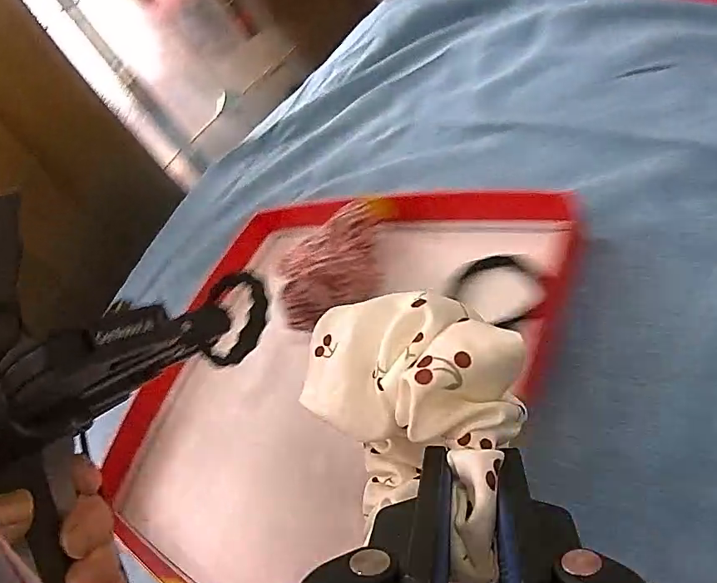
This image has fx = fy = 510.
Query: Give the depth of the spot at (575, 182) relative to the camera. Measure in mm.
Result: 286
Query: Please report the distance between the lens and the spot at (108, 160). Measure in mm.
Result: 811
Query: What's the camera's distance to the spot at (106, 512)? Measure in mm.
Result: 182
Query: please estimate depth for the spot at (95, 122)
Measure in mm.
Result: 774
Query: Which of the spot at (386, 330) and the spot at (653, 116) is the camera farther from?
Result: spot at (653, 116)
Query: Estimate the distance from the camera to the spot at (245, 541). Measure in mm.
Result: 242
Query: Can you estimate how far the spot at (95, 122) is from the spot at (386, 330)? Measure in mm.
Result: 863
